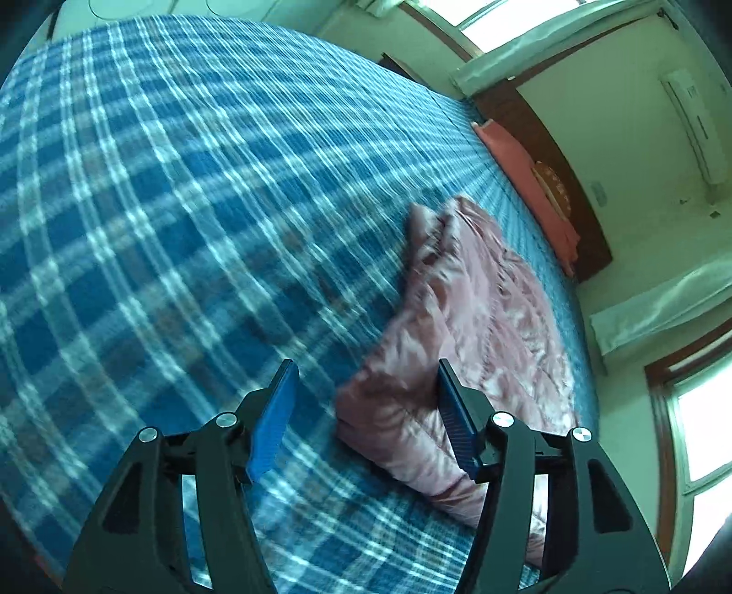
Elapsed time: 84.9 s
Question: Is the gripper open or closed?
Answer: It is open.

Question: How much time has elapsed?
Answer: The elapsed time is 84.9 s.

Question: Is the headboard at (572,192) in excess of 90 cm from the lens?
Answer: Yes

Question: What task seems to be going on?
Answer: The gripper seems to be handling or folding a soft fabric item on a bed.

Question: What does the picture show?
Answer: A two-fingered gripper reaches over a bed with a blue checked cover and a shiny pink, padded-looking fabric item, in a room with windows and pale walls.

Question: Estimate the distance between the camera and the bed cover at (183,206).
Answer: That's 11.4 cm.

